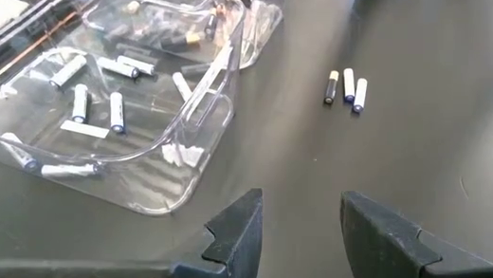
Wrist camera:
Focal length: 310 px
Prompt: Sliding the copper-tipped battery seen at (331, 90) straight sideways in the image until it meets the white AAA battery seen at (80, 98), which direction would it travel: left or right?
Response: left

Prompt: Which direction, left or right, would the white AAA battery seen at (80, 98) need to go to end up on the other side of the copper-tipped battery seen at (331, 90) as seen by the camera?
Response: right

